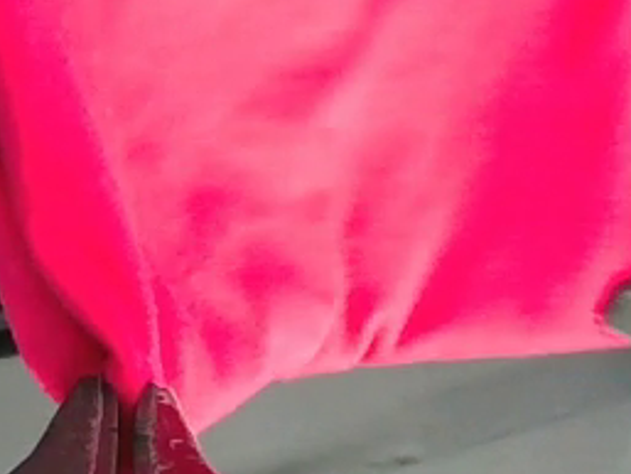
If you measured from the camera, would the spot at 340,376 or the spot at 580,433 be closer?
A. the spot at 340,376
B. the spot at 580,433
Answer: A
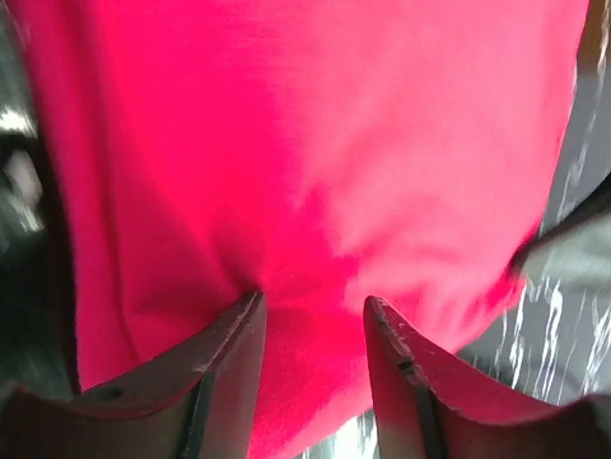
If you measured from the camera, would the spot at 410,287 or the spot at 297,179 be closer?
A. the spot at 410,287
B. the spot at 297,179
Answer: B
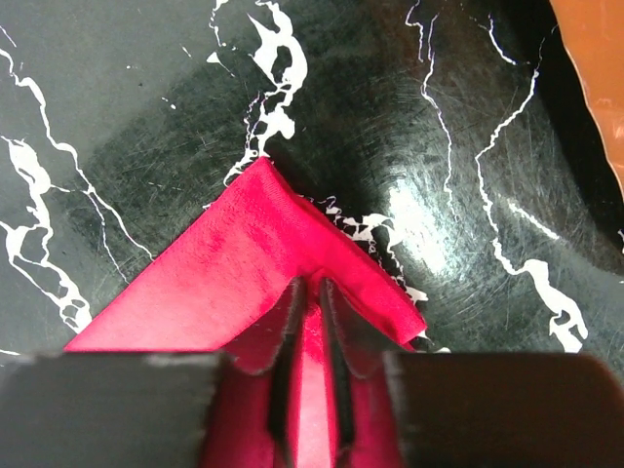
If you measured from the camera, would the spot at 261,199 or the spot at 240,353 be closer?
A. the spot at 261,199
B. the spot at 240,353
Answer: B
